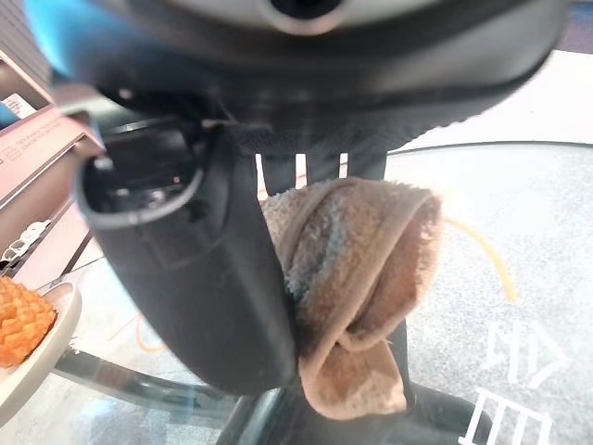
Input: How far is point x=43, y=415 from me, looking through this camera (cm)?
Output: 26.0 cm
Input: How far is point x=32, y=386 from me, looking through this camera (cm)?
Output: 25.3 cm
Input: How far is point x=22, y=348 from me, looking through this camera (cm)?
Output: 29.4 cm
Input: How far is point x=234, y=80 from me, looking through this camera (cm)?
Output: 4.8 cm
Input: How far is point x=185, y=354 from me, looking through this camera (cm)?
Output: 7.3 cm
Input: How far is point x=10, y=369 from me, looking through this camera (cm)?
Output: 28.6 cm
